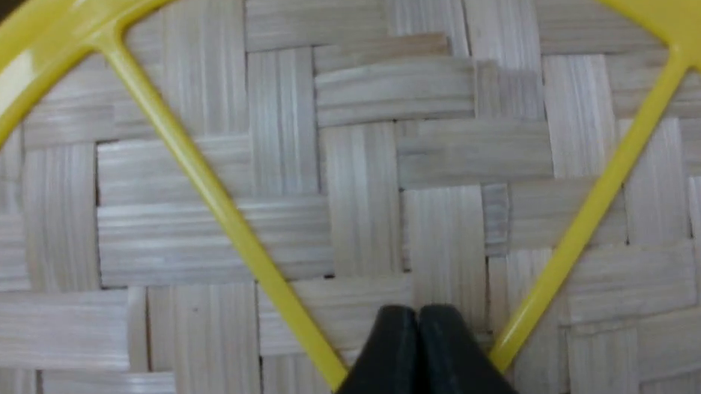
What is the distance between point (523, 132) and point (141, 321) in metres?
0.077

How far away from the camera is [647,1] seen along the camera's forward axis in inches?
5.16

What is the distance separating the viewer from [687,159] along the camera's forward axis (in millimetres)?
131

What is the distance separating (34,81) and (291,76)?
0.152 ft

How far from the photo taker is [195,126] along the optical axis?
0.126 m

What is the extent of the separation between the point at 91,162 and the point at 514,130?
0.078 metres

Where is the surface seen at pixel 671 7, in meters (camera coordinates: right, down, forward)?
(0.064, -0.038, 0.132)

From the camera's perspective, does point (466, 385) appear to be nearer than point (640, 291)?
Yes

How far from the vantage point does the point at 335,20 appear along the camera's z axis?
12.7cm

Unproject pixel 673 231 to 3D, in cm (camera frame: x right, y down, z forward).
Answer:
(6.3, 0.7, 13.0)

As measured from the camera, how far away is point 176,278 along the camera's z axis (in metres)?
0.124

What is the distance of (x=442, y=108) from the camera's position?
0.125 meters

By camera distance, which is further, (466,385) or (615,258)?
(615,258)

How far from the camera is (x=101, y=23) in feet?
0.417

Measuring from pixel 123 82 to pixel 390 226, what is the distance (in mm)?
55

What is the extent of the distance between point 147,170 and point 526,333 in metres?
0.075

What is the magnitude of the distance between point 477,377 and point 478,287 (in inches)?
1.36

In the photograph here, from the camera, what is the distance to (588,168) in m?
0.128

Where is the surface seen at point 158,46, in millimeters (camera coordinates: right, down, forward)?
(-35, -28, 128)

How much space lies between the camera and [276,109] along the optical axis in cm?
12.5
